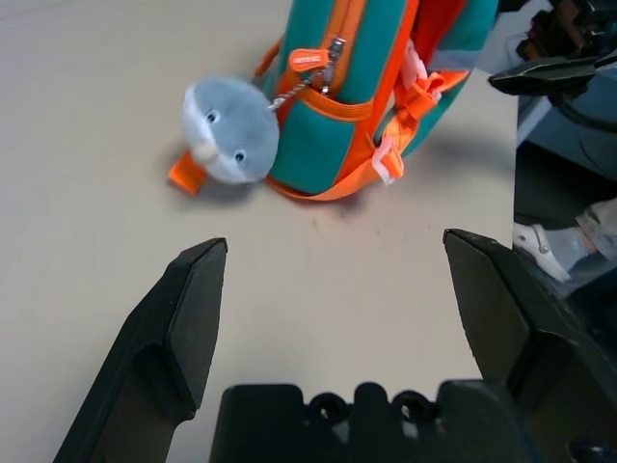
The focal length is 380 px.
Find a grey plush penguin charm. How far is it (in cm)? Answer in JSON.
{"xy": [227, 129], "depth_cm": 26.9}
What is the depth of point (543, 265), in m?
1.231
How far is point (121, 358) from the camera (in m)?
0.073
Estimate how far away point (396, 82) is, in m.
0.322
